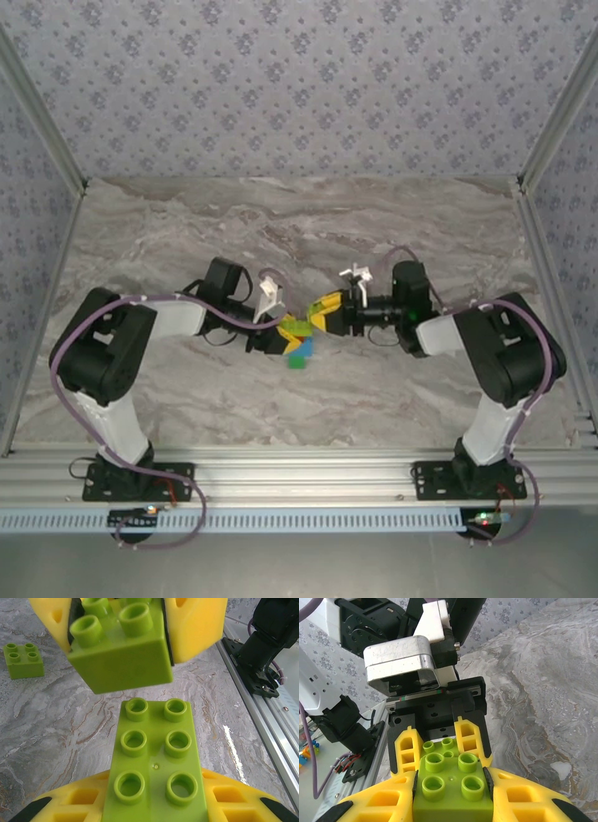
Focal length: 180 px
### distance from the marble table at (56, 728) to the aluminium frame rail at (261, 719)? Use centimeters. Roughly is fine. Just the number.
30

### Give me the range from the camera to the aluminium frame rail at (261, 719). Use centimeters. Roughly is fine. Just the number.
30

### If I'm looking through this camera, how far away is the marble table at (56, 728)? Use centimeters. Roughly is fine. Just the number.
17

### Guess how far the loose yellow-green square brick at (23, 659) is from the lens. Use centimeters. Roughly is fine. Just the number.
19

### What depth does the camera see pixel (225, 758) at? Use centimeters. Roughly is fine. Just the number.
22

